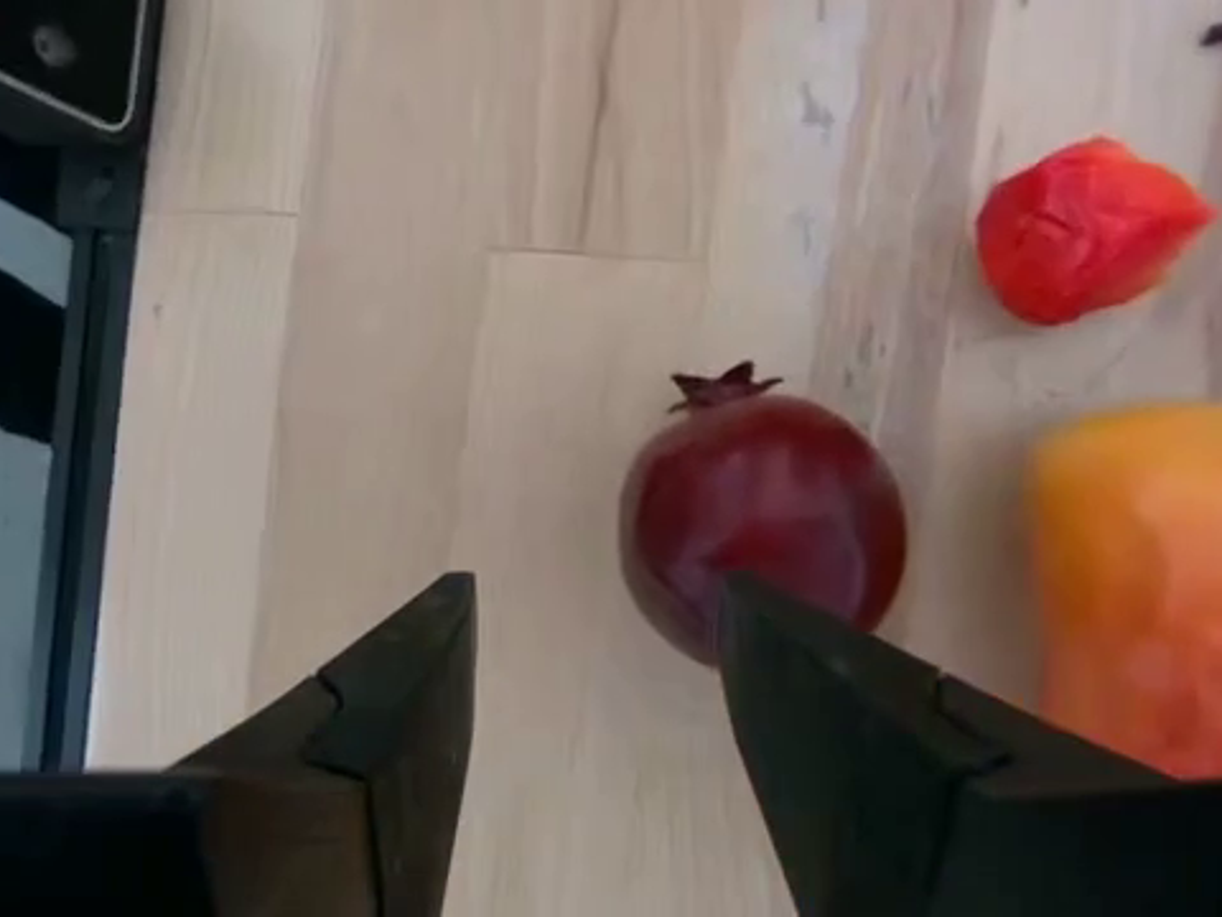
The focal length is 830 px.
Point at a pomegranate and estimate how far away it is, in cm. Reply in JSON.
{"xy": [759, 492], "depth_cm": 12.7}
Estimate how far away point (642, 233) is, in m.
0.17
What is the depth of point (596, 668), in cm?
17.4
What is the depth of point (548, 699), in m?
0.18
